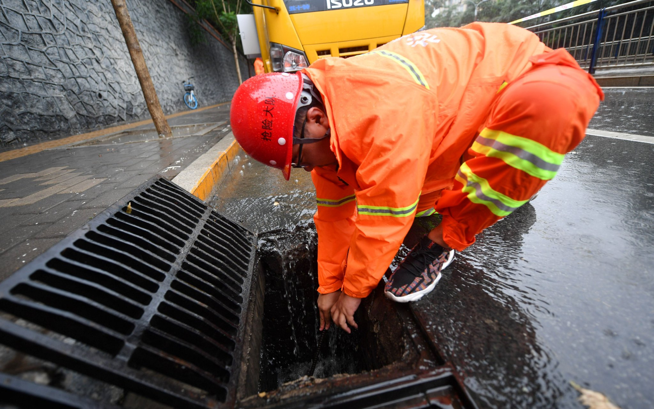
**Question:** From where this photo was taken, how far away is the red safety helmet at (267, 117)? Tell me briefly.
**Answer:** It's 0.936 meters away.

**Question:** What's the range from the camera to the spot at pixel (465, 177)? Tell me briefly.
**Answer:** 0.899 meters.

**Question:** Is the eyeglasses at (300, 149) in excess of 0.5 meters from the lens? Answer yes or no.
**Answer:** Yes

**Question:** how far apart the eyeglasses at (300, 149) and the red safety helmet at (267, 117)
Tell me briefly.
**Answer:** That's roughly 0.115 meters.

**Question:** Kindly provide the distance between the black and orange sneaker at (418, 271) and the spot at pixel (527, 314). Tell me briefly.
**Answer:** The distance is about 0.261 meters.

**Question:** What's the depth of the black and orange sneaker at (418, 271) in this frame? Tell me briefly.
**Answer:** 0.968 meters, roughly.

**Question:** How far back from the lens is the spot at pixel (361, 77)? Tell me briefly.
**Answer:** About 0.864 meters from the camera.

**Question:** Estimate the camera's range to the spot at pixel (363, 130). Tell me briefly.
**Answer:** I'd say 0.859 meters.

